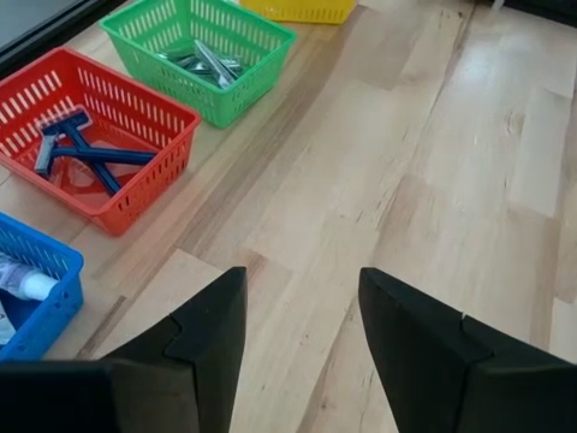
Along the camera's viewing axis, the point at 135,211 is 28.8 cm out.
Judging by eye, the dark blue razors at pixel 81,147 are 30.3 cm from the camera.
Judging by eye, the point at 216,43 is 42.1 cm from the camera.
The dark blue razors at pixel 81,147 lie at a distance from the silvery packets at pixel 197,60 of about 16.3 cm.
